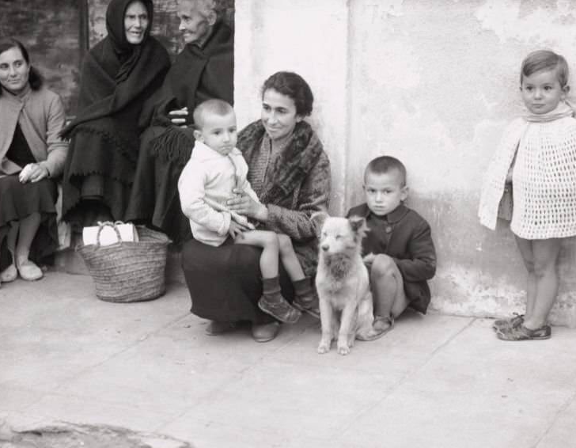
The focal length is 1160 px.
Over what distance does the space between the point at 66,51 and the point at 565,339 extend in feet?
15.7

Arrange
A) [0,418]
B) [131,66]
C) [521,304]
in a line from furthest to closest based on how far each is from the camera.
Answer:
1. [131,66]
2. [521,304]
3. [0,418]

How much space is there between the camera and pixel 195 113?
17.9 feet

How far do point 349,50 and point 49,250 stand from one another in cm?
231

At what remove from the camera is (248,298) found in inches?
219

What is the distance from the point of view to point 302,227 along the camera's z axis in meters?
5.70

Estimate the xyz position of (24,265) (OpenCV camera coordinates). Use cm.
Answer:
(-157, 25, 686)

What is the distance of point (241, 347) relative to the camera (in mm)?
5596

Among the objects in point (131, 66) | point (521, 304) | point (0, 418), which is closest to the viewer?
point (0, 418)

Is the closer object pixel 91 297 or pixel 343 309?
pixel 343 309

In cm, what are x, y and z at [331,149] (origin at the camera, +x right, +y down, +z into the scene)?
(23, -39, 599)

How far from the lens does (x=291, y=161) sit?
18.9 feet

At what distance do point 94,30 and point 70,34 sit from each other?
15.6 inches

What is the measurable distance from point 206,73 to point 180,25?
1.05 metres

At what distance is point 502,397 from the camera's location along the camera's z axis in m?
4.86

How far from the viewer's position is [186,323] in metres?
5.99

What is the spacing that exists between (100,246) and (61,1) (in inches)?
123

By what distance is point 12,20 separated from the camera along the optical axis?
8.66 meters

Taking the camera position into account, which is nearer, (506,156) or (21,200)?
(506,156)

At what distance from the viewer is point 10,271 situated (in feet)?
22.4

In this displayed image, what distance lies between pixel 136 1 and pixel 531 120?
8.45 ft

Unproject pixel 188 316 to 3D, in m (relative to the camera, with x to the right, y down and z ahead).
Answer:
(-0.52, 0.48, 6.10)

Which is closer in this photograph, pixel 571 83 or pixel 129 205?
pixel 571 83
